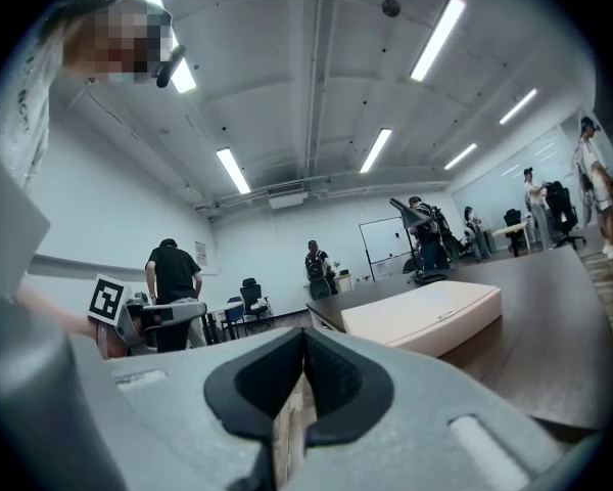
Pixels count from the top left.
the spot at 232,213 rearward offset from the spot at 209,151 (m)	2.00
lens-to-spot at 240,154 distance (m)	2.87
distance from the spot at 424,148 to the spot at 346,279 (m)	5.13
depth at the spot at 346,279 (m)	3.14
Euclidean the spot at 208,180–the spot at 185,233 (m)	1.32
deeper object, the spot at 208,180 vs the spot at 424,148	spot at 424,148
